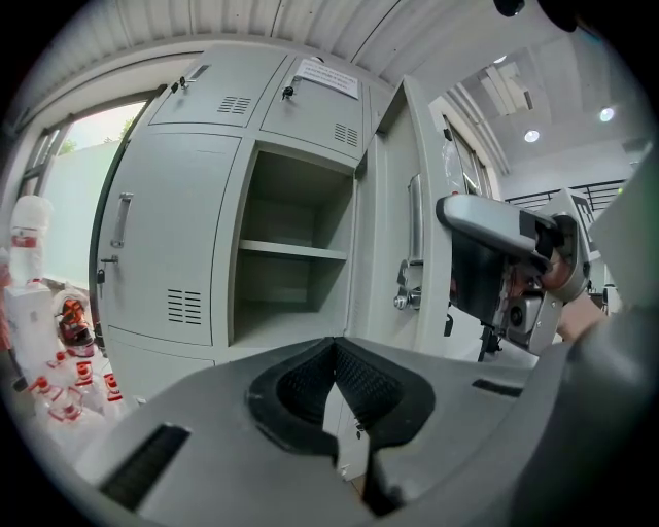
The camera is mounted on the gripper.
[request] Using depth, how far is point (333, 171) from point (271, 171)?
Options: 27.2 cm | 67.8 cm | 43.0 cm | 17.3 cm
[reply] 17.3 cm
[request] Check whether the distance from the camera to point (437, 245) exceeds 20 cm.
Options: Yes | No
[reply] No
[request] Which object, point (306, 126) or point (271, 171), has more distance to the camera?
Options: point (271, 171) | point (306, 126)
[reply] point (271, 171)
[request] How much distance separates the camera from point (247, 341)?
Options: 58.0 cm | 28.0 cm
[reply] 28.0 cm
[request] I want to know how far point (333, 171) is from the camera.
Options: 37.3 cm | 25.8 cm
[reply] 37.3 cm
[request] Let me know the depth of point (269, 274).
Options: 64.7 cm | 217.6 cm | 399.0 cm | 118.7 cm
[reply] 64.7 cm
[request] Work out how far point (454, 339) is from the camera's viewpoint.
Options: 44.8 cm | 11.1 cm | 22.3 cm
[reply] 44.8 cm
